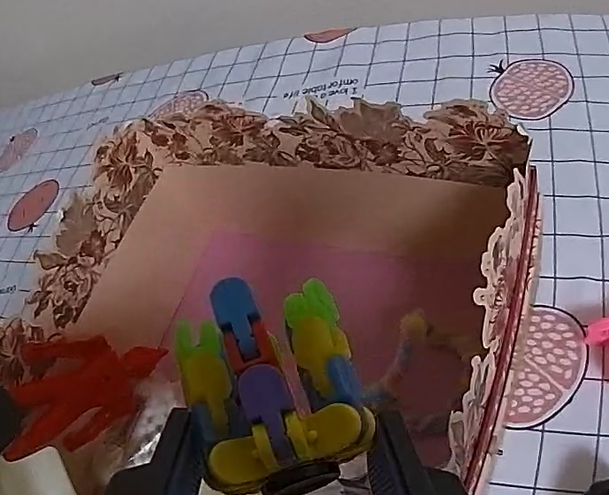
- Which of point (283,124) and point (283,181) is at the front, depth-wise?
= point (283,124)
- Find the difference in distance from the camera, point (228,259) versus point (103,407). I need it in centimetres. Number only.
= 9.2
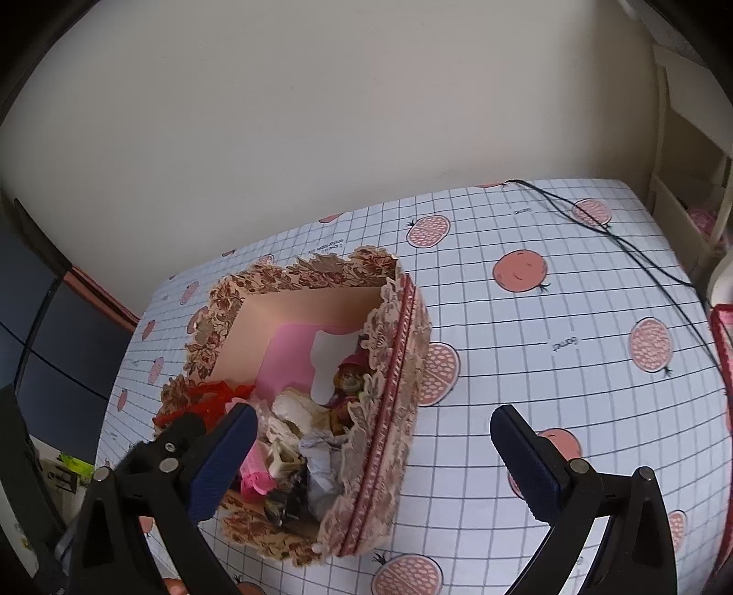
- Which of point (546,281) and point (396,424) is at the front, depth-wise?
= point (396,424)
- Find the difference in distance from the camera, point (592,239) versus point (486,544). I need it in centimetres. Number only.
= 10.6
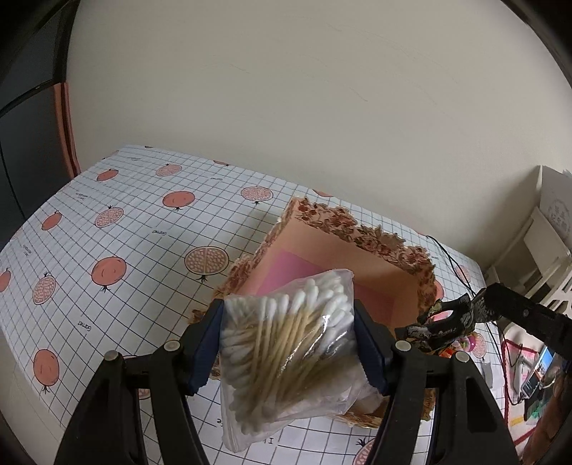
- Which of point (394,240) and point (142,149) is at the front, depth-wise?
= point (394,240)
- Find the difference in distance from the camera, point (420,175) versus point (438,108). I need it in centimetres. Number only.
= 12.1
